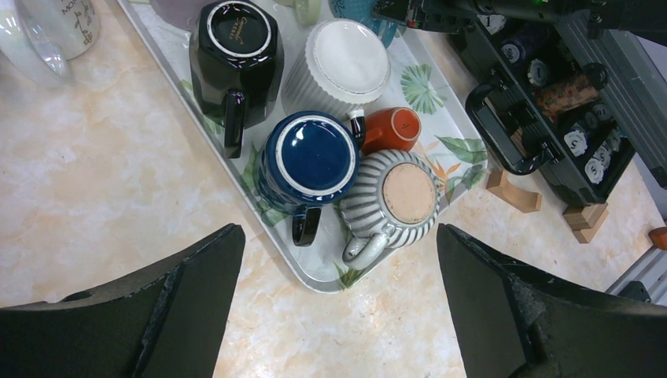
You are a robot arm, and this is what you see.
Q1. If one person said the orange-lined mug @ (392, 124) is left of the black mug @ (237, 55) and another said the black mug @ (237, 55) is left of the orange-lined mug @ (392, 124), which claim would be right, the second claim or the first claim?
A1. the second claim

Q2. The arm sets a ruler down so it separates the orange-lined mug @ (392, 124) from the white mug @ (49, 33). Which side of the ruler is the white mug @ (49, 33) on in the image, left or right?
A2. left

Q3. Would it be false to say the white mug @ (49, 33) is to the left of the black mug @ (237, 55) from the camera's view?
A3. no

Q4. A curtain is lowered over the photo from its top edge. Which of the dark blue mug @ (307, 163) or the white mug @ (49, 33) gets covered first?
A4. the white mug

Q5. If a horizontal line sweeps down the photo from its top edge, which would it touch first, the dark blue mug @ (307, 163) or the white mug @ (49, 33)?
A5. the white mug

